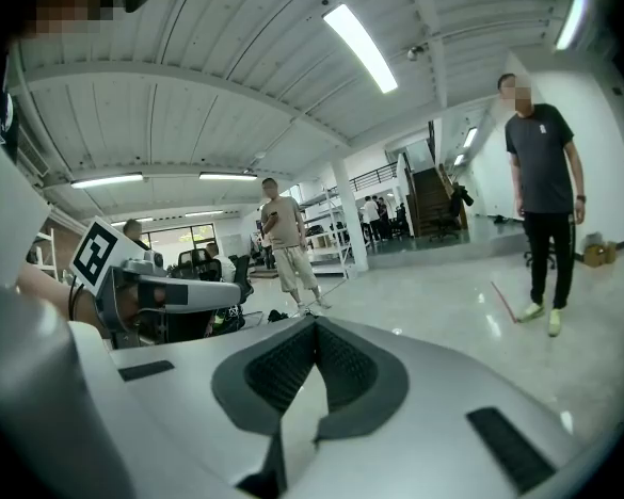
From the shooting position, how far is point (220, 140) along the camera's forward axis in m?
2.05

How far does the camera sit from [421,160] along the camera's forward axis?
6898 mm

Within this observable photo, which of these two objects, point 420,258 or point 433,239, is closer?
point 420,258

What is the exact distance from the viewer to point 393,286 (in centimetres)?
224.6

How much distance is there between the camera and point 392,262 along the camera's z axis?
10.205 feet

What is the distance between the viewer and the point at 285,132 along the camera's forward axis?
7.734 ft

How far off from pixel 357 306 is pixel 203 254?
1921mm

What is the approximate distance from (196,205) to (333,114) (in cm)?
425.9

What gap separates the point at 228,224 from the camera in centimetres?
618.1

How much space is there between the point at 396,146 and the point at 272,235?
8939 millimetres

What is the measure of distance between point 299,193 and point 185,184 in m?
5.98

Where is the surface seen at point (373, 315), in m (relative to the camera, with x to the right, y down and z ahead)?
(0.680, 0.734, 1.661)

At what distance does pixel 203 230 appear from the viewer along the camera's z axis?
569.7cm

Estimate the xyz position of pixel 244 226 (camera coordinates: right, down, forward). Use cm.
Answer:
(-291.3, -97.4, 663.7)

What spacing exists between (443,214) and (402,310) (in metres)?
2.70

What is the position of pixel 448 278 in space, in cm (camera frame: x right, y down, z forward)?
(190.1, 43.6, 183.6)

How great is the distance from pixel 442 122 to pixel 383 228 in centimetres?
353.4

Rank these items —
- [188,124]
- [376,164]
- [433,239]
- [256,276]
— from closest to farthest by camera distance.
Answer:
[188,124], [433,239], [256,276], [376,164]

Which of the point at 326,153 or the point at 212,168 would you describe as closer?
the point at 212,168

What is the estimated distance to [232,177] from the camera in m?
2.78

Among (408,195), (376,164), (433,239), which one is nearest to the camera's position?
(433,239)

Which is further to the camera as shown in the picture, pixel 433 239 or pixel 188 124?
pixel 433 239

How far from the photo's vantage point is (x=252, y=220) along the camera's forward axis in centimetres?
686.2
